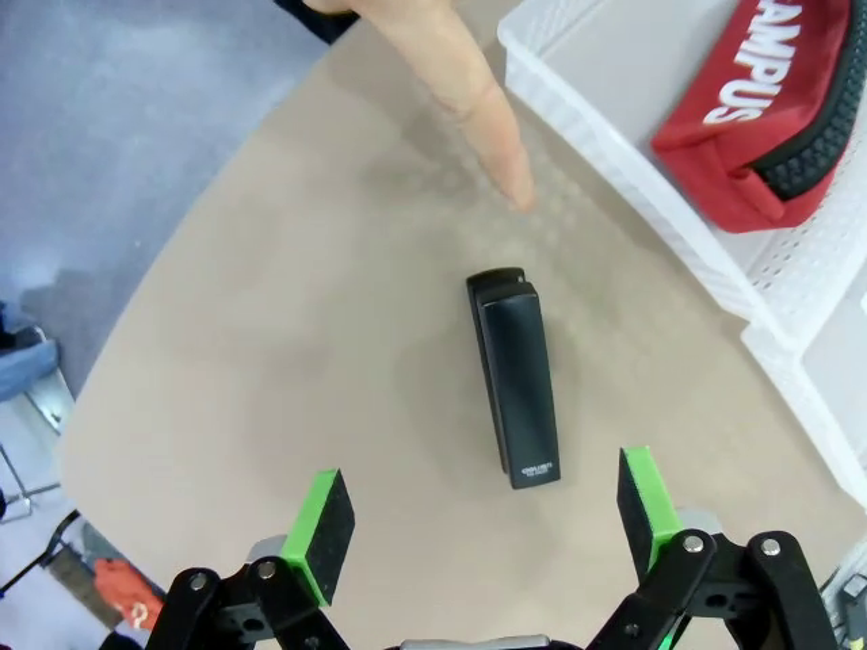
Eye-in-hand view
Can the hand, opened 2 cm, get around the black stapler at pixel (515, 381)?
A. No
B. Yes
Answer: A.
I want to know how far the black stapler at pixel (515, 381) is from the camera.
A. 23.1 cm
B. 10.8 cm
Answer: A.
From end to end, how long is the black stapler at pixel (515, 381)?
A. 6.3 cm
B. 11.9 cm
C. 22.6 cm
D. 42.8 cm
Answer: B.
